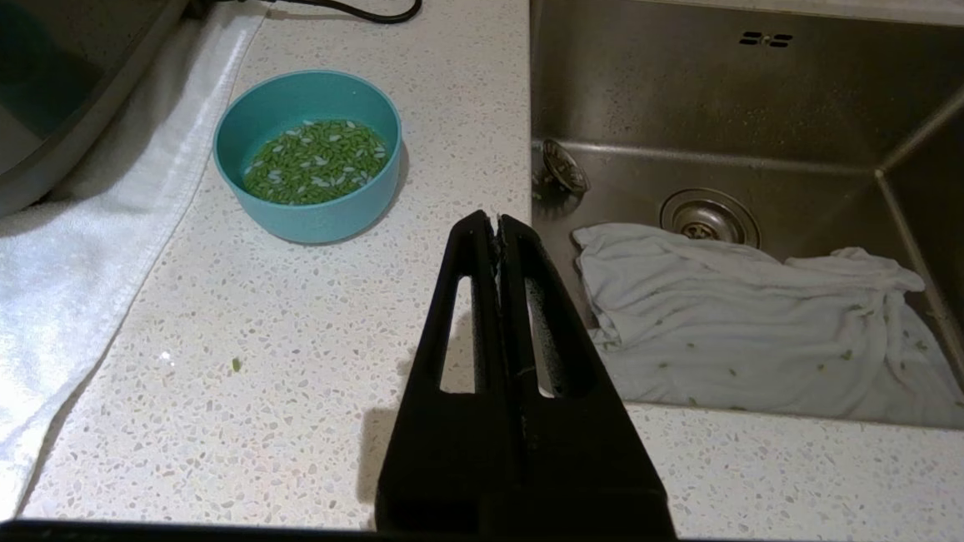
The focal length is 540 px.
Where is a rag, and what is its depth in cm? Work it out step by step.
Pixel: (756, 328)
Edge pixels: (591, 309), (934, 338)
Span in pixels = sqrt((934 - 591)^2 + (338 - 309)^2) = 344 px
Actual span: about 36.6 cm
Depth = focal length * actual span / span in pixels = 540 * 36.6 / 344 = 57.5 cm
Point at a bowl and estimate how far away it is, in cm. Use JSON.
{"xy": [307, 156], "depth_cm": 36.3}
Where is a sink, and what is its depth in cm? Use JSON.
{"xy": [748, 104], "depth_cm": 58.9}
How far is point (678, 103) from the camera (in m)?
0.596
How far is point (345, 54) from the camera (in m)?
0.433
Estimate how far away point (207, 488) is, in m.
0.278
